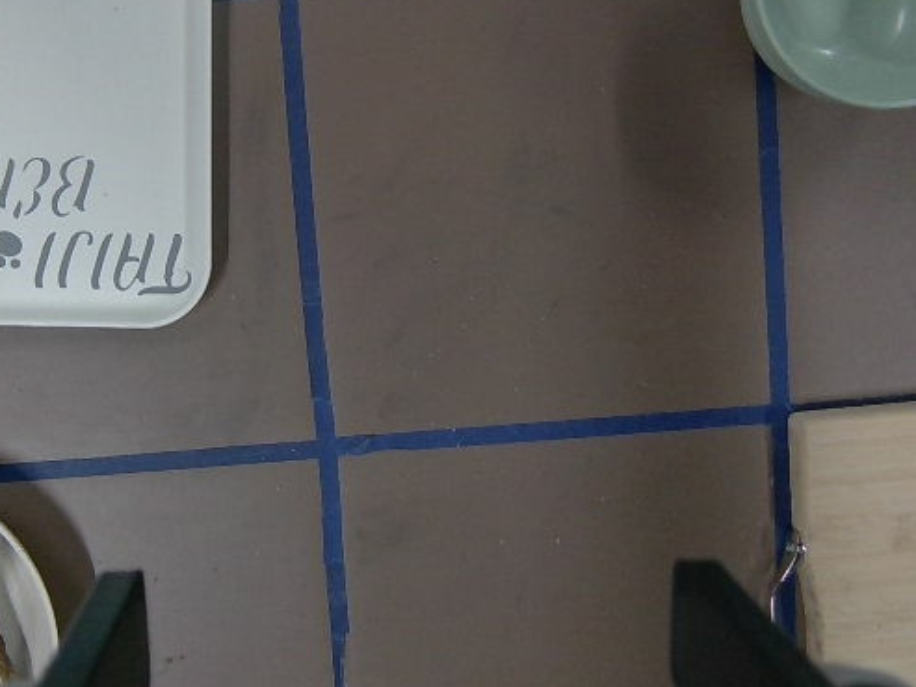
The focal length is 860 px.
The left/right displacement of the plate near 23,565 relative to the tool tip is 18 cm left.
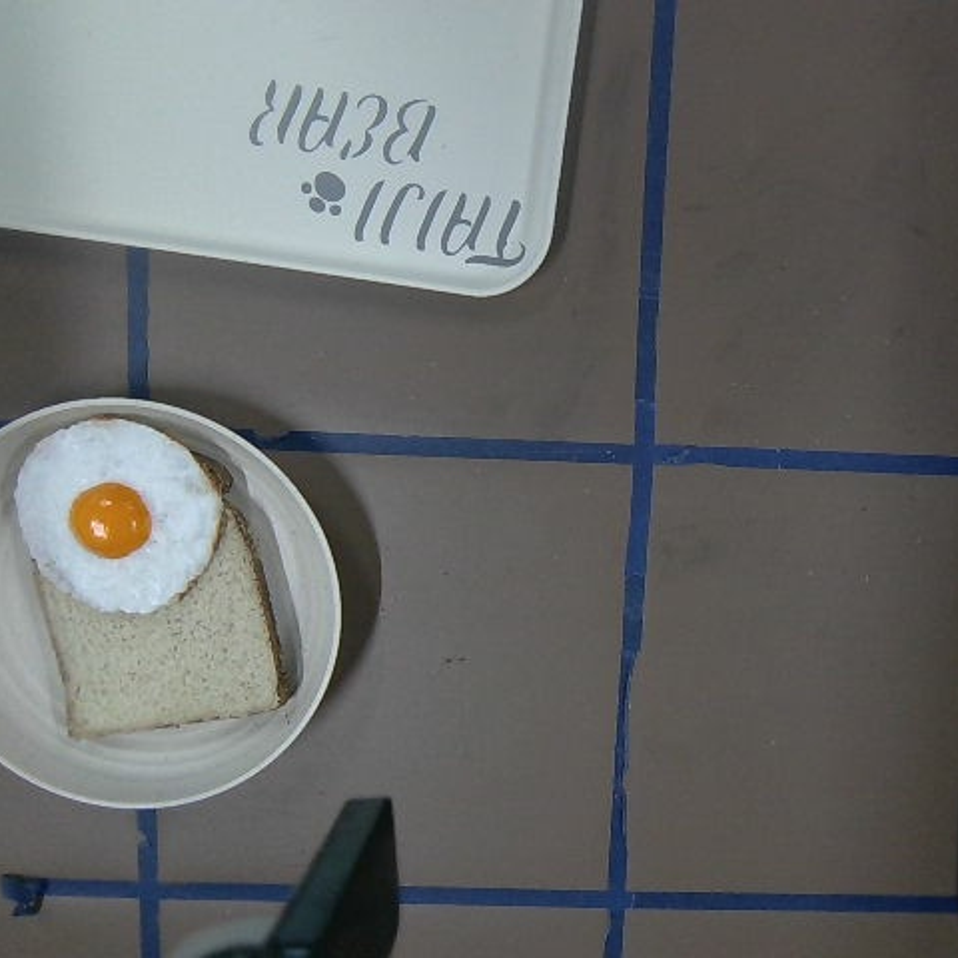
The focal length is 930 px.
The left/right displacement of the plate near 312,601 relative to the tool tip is 16 cm left.
